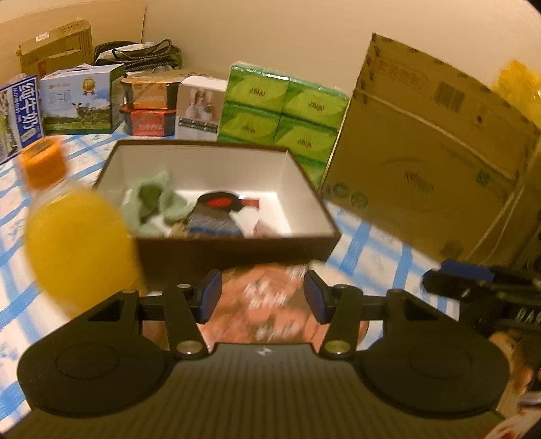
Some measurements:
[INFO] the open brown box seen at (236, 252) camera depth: 29.2 centimeters.
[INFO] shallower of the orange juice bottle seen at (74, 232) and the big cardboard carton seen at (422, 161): The orange juice bottle.
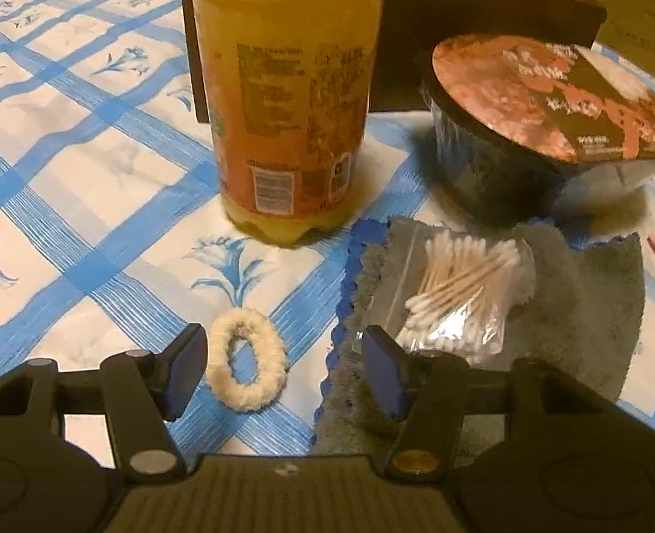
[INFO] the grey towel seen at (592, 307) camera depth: 22.9 centimeters.
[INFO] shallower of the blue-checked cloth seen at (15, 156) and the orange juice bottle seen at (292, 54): The orange juice bottle.
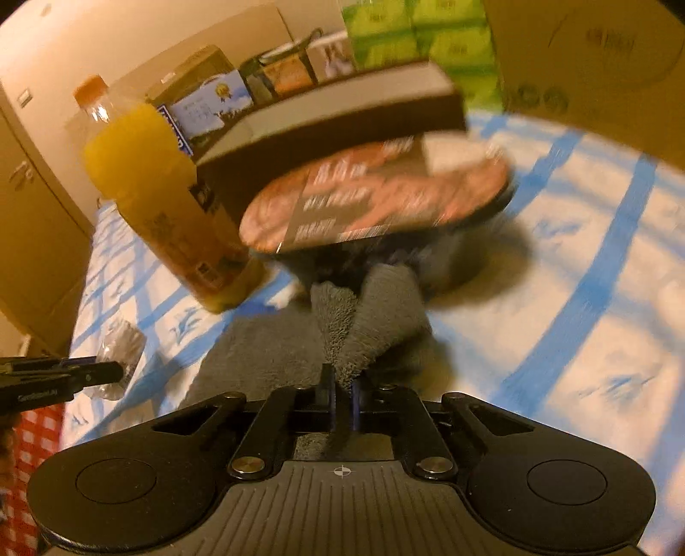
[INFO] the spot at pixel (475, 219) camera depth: 17.1 centimeters.
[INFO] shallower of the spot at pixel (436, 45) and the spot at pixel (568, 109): The spot at pixel (568, 109).
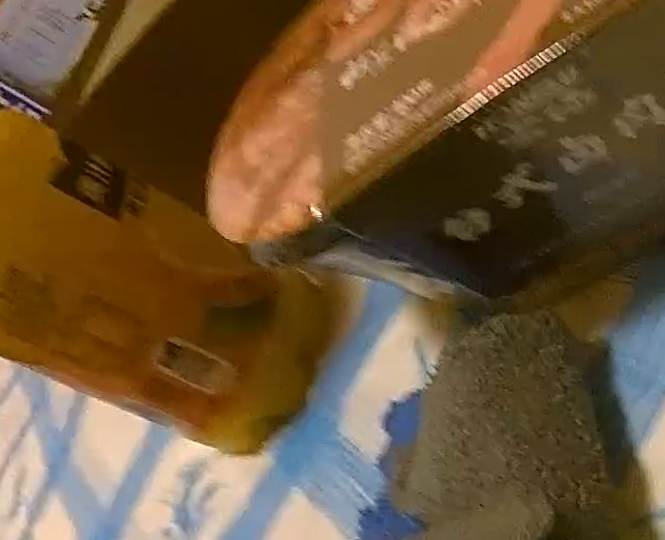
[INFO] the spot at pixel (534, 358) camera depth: 17.3 centimeters.
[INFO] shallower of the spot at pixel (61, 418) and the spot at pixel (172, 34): The spot at pixel (172, 34).
